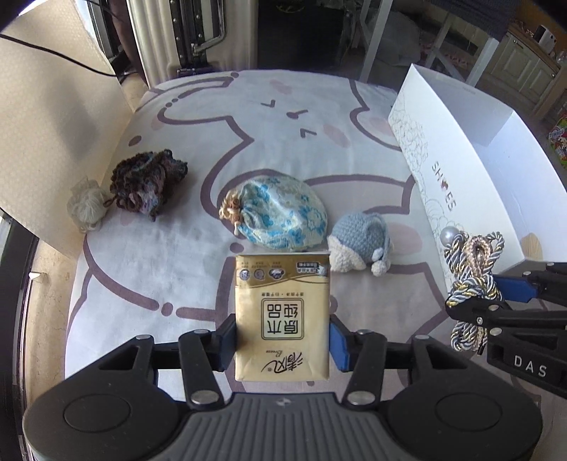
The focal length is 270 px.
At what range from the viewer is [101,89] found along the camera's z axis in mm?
273

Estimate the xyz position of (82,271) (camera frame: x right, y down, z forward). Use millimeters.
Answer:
(-244, 20, 255)

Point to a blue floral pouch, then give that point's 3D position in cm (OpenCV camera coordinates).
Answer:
(279, 214), at (-0.2, -3.8, 24.7)

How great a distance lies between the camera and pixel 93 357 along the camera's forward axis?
21.3 centimetres

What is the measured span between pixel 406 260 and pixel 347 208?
87mm

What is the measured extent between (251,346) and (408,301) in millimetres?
183

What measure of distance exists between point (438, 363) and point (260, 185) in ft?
0.725

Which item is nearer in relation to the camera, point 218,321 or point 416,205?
point 218,321

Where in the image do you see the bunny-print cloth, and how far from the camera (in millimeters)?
(301, 117), 343 millimeters

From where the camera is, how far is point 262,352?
0.406 feet

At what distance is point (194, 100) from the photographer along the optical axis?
1.196ft

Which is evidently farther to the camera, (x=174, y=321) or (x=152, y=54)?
(x=152, y=54)

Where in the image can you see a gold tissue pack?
(282,315)

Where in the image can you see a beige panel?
(53, 124)

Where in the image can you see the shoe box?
(457, 149)

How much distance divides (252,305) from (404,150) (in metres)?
0.326

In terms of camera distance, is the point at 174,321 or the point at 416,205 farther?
the point at 416,205

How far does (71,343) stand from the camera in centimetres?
22.1

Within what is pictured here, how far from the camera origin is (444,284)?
250 millimetres

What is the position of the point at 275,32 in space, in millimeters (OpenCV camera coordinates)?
(-19, -678, 586)

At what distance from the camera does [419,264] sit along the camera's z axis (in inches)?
10.21

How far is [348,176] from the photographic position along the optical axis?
302mm

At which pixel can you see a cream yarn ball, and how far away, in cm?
(86, 205), 25.0 cm
